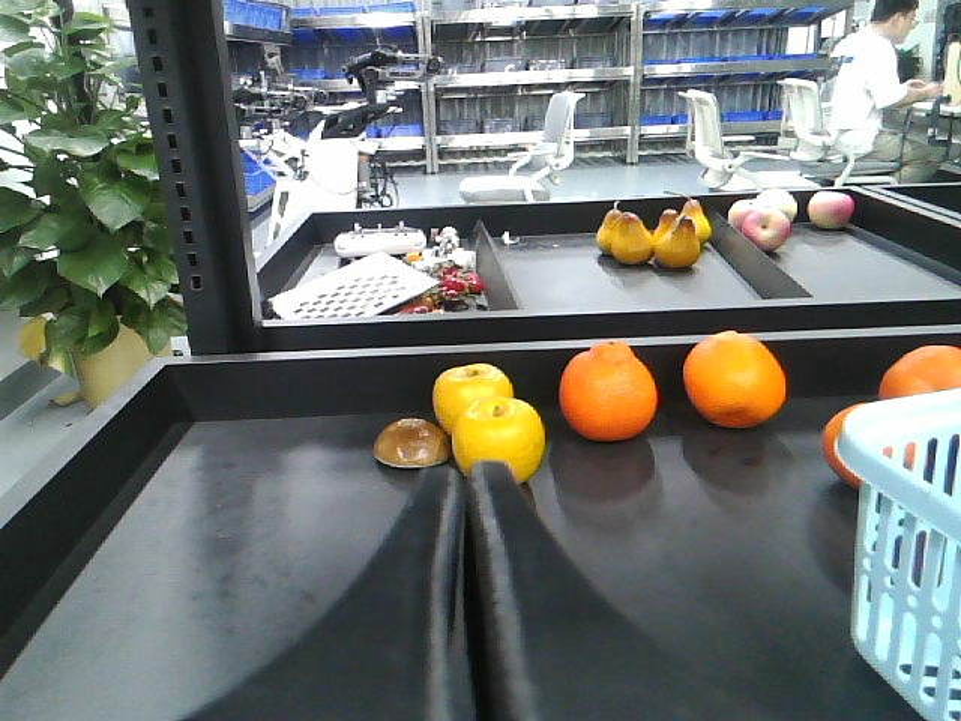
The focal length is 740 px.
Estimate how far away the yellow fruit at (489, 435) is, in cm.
65.0
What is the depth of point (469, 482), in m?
0.110
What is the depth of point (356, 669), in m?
0.064
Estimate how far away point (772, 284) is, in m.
1.140
